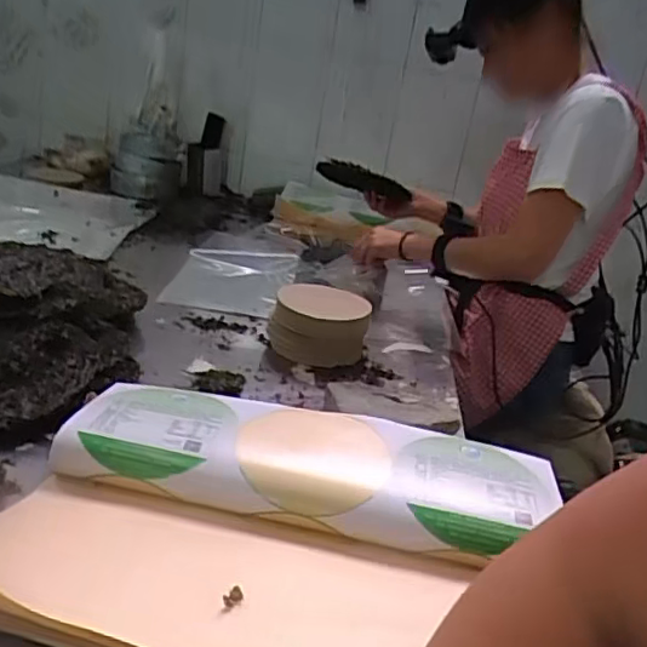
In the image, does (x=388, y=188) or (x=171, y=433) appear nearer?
(x=171, y=433)

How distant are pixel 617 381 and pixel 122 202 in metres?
1.24

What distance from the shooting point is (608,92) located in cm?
103.8

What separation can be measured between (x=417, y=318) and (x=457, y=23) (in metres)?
0.51

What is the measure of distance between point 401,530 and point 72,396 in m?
0.39

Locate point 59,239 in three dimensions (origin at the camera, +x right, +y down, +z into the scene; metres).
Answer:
(-0.520, -0.166, 1.356)

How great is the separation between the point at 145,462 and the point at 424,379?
0.49 metres

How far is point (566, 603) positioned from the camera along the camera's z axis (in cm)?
26.3

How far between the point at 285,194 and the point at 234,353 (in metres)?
0.76

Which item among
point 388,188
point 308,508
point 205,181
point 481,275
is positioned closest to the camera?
point 308,508

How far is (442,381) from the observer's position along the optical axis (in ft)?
3.40

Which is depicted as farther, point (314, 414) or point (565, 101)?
point (565, 101)

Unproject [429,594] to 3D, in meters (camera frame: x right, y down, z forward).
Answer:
(0.090, 0.231, 0.586)

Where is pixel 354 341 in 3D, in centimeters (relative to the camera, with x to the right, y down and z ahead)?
(4.7, 2.7, 103.9)

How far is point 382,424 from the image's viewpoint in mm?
764

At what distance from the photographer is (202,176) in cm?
203.3

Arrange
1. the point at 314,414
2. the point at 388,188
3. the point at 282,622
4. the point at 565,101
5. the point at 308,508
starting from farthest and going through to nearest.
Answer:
the point at 388,188 > the point at 565,101 > the point at 314,414 > the point at 308,508 > the point at 282,622

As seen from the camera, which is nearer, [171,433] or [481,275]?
[171,433]

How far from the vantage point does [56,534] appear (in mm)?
560

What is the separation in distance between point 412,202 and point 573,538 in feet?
3.79

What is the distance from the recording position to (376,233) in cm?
121.1

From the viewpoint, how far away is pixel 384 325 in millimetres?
1244

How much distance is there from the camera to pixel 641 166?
1081 millimetres
